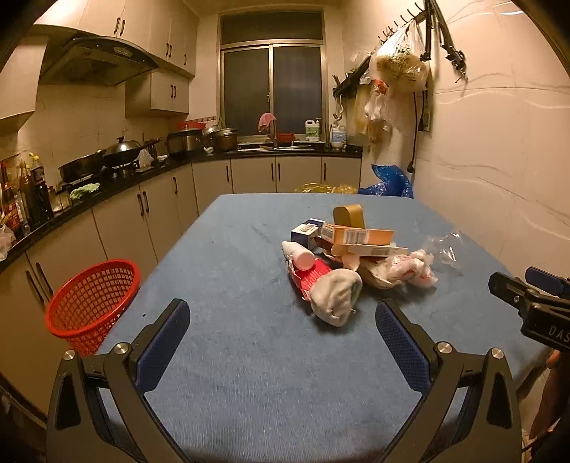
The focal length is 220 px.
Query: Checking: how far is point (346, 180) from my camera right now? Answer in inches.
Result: Estimated at 68.3 inches.
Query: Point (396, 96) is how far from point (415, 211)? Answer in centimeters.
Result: 59.1 centimeters
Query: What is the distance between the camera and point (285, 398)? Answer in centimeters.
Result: Its depth is about 14.9 centimeters.
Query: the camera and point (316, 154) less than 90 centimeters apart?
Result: No
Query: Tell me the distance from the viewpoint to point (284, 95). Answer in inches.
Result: Approximately 77.5 inches.
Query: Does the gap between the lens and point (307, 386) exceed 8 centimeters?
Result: Yes
